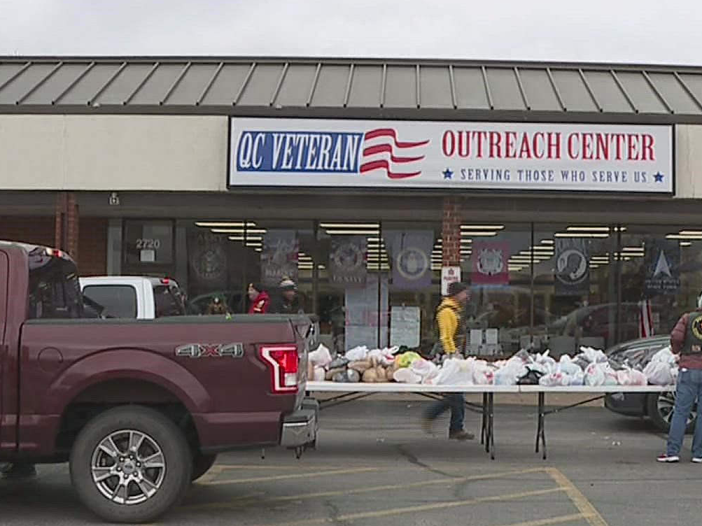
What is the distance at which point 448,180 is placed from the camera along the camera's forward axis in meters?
17.0

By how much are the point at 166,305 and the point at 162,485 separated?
491 cm

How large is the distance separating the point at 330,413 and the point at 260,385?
861cm

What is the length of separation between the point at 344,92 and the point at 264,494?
11.8 metres

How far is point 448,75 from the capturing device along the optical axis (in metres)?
20.8

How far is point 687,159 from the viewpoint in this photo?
666 inches

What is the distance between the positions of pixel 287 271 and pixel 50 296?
11.4 metres

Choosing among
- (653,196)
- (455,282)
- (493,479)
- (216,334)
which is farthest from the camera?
(653,196)

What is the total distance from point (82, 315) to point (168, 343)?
2021mm

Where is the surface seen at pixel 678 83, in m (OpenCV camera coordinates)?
(6.35, -3.50, 20.38)

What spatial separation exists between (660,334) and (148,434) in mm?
12644

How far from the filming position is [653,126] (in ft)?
55.3

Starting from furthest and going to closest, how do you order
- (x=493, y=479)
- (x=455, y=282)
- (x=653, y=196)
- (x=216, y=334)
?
(x=653, y=196)
(x=455, y=282)
(x=493, y=479)
(x=216, y=334)

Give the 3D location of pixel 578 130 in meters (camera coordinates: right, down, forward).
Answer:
(3.62, -2.12, 16.93)

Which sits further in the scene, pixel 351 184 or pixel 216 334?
pixel 351 184

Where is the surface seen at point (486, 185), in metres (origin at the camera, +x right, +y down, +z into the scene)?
(2.13, -1.24, 16.94)

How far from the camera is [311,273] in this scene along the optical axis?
19814mm

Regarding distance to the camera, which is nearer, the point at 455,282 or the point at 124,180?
the point at 455,282

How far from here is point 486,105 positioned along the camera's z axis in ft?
61.1

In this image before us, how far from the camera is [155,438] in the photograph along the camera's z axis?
25.1 feet

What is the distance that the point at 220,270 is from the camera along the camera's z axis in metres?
19.8

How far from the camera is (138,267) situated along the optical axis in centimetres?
2008

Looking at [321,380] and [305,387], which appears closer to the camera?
[305,387]
